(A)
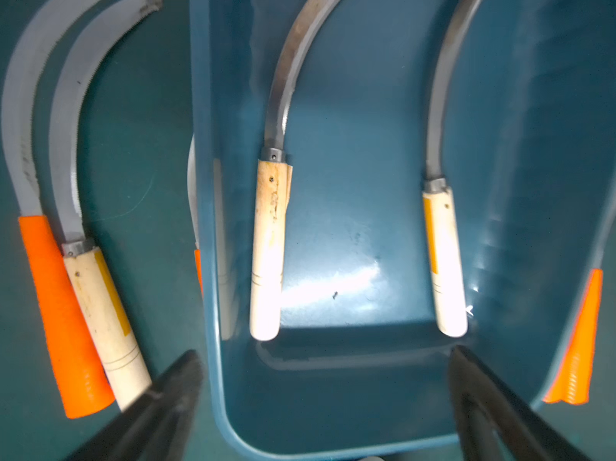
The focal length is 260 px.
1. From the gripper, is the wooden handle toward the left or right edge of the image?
left
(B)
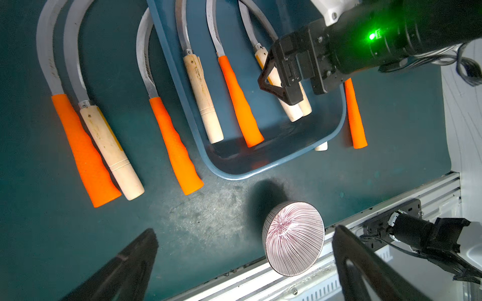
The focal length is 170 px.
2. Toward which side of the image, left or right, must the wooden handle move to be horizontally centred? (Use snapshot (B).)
right
